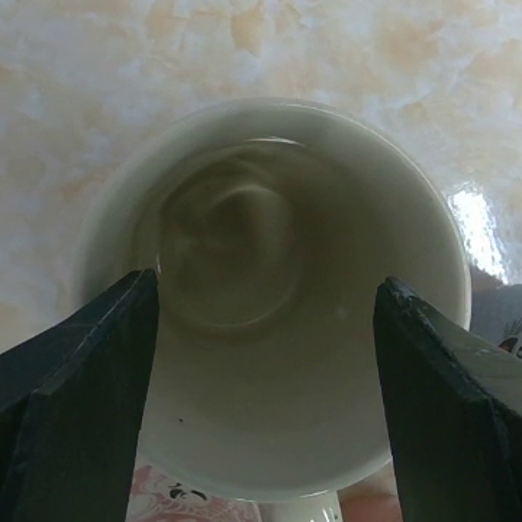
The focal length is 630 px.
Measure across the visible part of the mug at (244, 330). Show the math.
Real span ~ 9.1 cm
Opposite edges: (169, 475), (355, 120)
Span in pixels = sqrt((355 - 169)**2 + (475 - 120)**2) = 401 px
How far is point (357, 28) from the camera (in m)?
0.28
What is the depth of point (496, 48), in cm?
29.3
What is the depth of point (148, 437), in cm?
14.4
